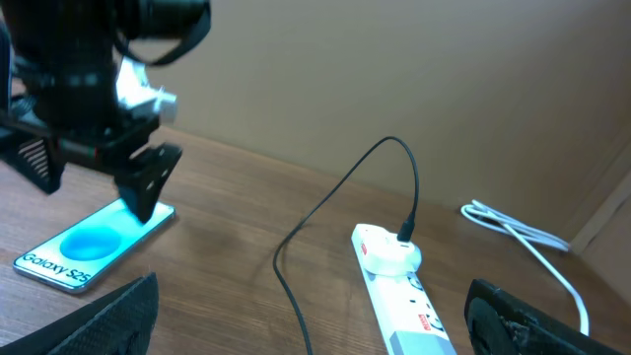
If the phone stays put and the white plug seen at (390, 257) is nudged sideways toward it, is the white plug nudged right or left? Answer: left
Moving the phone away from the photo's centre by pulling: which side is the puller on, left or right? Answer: left
